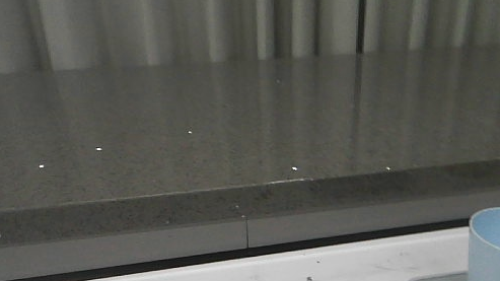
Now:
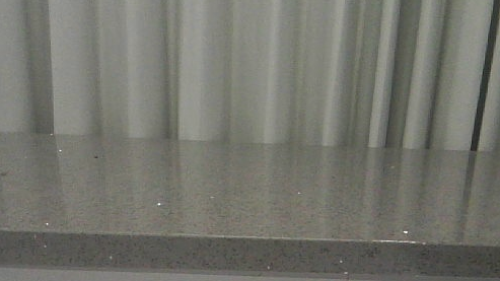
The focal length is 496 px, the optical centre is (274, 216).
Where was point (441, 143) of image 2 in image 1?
[329, 46]
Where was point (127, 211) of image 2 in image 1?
[6, 180]
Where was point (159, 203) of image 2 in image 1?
[42, 165]
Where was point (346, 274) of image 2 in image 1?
[243, 217]
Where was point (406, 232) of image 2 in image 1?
[295, 169]
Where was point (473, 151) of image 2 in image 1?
[358, 54]
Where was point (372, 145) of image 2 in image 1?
[262, 56]
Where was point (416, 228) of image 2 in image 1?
[304, 162]
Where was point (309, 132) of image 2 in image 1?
[196, 48]
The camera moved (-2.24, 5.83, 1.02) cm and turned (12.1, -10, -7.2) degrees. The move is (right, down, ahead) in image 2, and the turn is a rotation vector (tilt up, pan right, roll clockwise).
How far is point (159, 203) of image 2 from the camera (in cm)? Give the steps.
Same point in image 1: (42, 165)
Lens distortion: small
With the camera's turn undone = (42, 165) rotated by (-12.1, 10, 7.2) degrees = (142, 248)
Parallax in y = 248 - 203 = 45 px
Pixels from centre = 248 - 216 = 32 px
Depth = (focal length × move down - pixels from centre × move ahead) / parallax = (496 × 5.83 - 32 × 1.02) / 45 = (2891.68 - 32.64) / 45 = 2859.04 / 45 = 63.5 cm
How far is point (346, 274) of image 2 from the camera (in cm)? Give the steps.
Same point in image 1: (243, 217)
Lens distortion: small
With the camera's turn undone = (243, 217) rotated by (-12.1, 10, 7.2) degrees = (324, 325)
Parallax in y = 325 - 274 = 51 px
Pixels from centre = 325 - 216 = 109 px
Depth = (focal length × move down - pixels from centre × move ahead) / parallax = (496 × 5.83 - 109 × 1.02) / 51 = (2891.68 - 111.18) / 51 = 2780.5 / 51 = 54.5 cm
